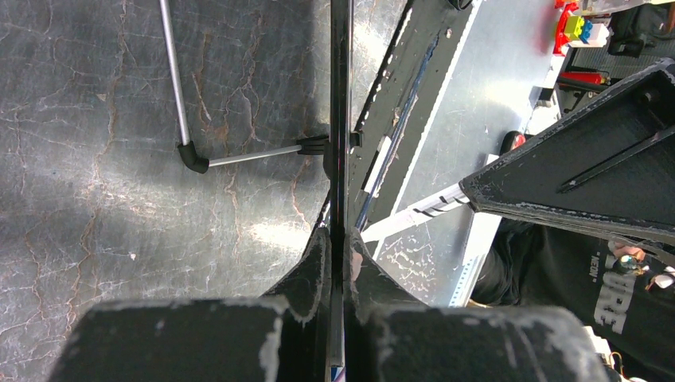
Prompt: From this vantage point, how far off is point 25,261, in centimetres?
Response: Approx. 19.4 cm.

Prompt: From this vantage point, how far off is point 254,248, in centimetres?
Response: Approx. 31.0 cm.

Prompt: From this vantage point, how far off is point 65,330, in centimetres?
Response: Approx. 21.8 cm.

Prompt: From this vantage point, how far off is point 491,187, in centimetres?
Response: Approx. 14.6 cm.

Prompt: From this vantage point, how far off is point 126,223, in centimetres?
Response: Approx. 22.7 cm.

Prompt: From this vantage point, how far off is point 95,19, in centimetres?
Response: Approx. 18.7 cm.

